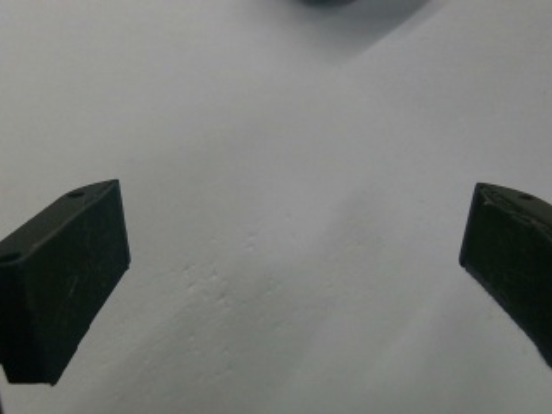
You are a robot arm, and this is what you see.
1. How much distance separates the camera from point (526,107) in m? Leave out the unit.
0.18
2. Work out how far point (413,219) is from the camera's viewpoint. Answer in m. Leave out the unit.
0.15
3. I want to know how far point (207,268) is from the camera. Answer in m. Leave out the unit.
0.14
